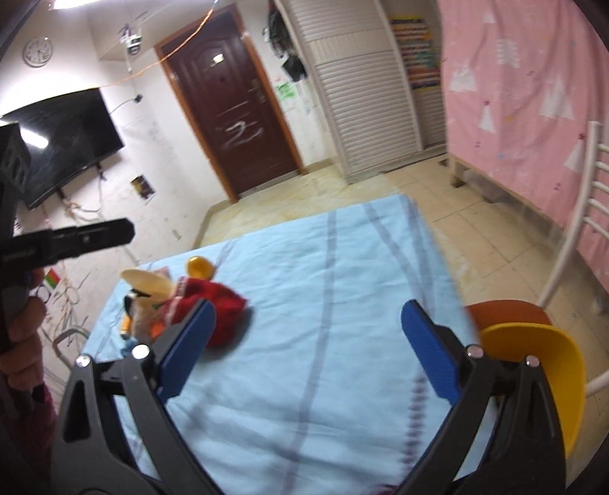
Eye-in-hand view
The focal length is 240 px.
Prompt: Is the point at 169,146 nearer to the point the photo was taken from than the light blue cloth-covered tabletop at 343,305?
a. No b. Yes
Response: a. No

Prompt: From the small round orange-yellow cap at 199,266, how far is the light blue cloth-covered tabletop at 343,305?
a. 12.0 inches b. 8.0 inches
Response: b. 8.0 inches

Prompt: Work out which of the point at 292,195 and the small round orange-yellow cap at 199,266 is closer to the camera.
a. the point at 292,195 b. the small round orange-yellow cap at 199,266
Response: b. the small round orange-yellow cap at 199,266

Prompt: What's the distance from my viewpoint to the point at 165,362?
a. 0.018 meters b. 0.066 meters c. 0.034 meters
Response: b. 0.066 meters

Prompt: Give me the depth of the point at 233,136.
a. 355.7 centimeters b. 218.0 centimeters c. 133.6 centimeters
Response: b. 218.0 centimeters

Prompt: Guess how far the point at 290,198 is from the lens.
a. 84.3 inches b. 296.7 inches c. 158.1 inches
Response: a. 84.3 inches

